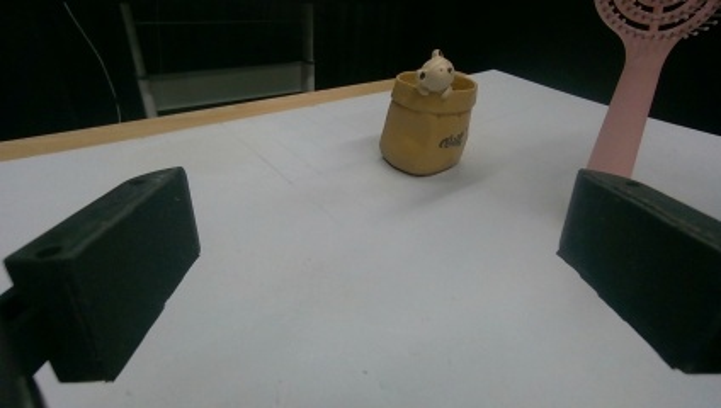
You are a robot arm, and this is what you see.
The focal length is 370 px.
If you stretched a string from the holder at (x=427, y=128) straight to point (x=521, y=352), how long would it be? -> The holder at (x=427, y=128) and point (x=521, y=352) are 190 millimeters apart.
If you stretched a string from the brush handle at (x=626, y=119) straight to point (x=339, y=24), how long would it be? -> The brush handle at (x=626, y=119) and point (x=339, y=24) are 1837 millimeters apart.
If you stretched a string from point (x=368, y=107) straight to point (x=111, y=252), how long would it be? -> Point (x=368, y=107) and point (x=111, y=252) are 446 millimeters apart.
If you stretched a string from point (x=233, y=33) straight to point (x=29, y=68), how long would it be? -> Point (x=233, y=33) and point (x=29, y=68) are 749 millimeters apart.
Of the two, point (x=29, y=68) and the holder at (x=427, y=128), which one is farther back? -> In this photo, of point (x=29, y=68) and the holder at (x=427, y=128), the more distant one is point (x=29, y=68).
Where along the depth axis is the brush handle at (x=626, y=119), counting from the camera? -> The estimated depth of the brush handle at (x=626, y=119) from the camera is 245 millimeters.
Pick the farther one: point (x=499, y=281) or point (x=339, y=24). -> Of point (x=499, y=281) and point (x=339, y=24), the one farther from the camera is point (x=339, y=24).
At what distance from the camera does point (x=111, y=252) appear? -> Point (x=111, y=252) appears at a camera distance of 61 millimeters.
